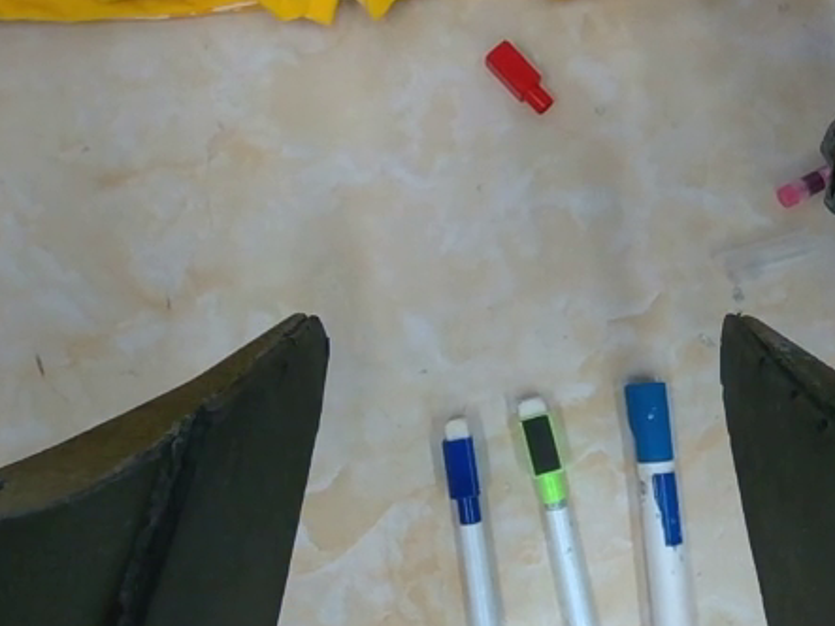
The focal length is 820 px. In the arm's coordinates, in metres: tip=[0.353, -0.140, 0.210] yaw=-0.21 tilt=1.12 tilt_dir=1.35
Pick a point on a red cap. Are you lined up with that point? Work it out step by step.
Red cap: pixel (511, 66)
Where the gripper would land, going straight down: (511, 394)
Gap right in the picture ≈ -0.001 m
Gap up in the picture ≈ 0.137 m
Picture right, in the arm's axes = (cos(yaw), sin(yaw)) = (cos(-0.21), sin(-0.21)) = (0.978, -0.208)
Picture up, in the arm's axes = (-sin(yaw), cos(yaw)) = (0.208, 0.978)
Move = gap right · picture right + gap up · picture up = -0.001 · (0.978, -0.208) + 0.137 · (0.208, 0.978) = (0.028, 0.134) m
Goal = tip + move = (0.353, -0.140) + (0.028, 0.134) = (0.381, -0.006) m
Length of the move = √(0.028² + 0.134²) = 0.137 m
Lined up (within 0.02 m)? 0.137 ≥ 0.02, so no
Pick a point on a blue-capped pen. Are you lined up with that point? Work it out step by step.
Blue-capped pen: pixel (457, 434)
Where the gripper would land, going straight down: (511, 394)
Gap right in the picture ≈ -0.022 m
Gap up in the picture ≈ -0.016 m
Picture right, in the arm's axes = (cos(yaw), sin(yaw)) = (cos(-0.21), sin(-0.21)) = (0.978, -0.208)
Picture up, in the arm's axes = (-sin(yaw), cos(yaw)) = (0.208, 0.978)
Move = gap right · picture right + gap up · picture up = -0.022 · (0.978, -0.208) + (-0.016) · (0.208, 0.978) = (-0.025, -0.011) m
Goal = tip + move = (0.353, -0.140) + (-0.025, -0.011) = (0.328, -0.151) m
Length of the move = √((-0.025)² + (-0.011)²) = 0.027 m
Lined up (within 0.02 m)? 0.027 ≥ 0.02, so no
